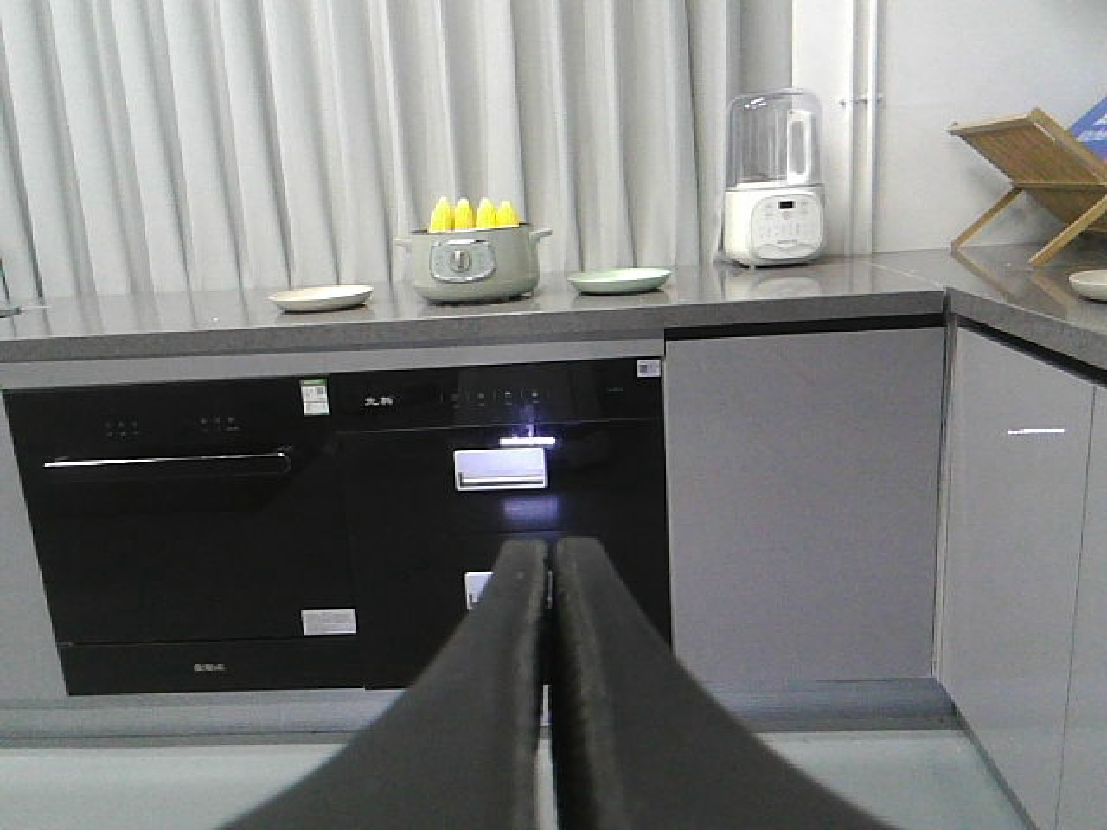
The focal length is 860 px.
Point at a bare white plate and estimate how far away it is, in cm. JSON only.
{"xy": [317, 298], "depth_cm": 160.5}
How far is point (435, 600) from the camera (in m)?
1.599
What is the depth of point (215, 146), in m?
2.053
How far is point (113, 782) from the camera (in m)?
1.604
